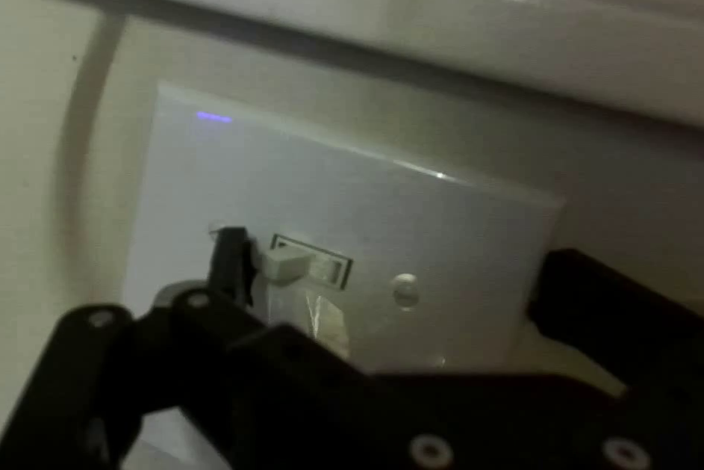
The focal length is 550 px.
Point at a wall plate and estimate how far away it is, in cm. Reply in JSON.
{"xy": [446, 226], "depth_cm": 15.2}
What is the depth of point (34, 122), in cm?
18.7
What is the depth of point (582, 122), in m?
0.139
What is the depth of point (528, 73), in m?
0.130
